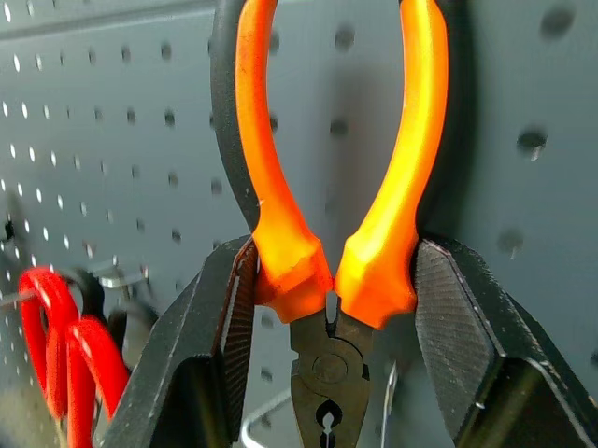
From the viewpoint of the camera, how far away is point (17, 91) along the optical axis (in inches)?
8.51

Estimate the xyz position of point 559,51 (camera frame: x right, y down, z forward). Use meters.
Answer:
(0.065, -0.041, 0.087)

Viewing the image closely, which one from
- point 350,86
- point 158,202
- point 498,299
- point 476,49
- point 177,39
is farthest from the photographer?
point 158,202

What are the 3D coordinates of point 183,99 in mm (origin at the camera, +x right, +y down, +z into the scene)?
(-44, -50, 151)

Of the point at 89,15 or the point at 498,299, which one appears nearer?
the point at 498,299

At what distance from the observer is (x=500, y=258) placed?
0.108 metres

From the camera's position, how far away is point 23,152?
0.230 metres

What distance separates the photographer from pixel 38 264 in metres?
0.258

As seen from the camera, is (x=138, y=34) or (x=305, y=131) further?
(x=138, y=34)

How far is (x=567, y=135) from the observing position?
91 millimetres

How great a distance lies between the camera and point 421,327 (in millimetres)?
85

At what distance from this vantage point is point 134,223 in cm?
18.9

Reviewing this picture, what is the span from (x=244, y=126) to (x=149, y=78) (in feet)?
0.347

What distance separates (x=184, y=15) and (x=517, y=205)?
13.4 cm

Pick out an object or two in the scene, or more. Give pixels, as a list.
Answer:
- metal hook (248, 430)

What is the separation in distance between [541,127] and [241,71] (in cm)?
7.8

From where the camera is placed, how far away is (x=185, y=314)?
6.7 centimetres
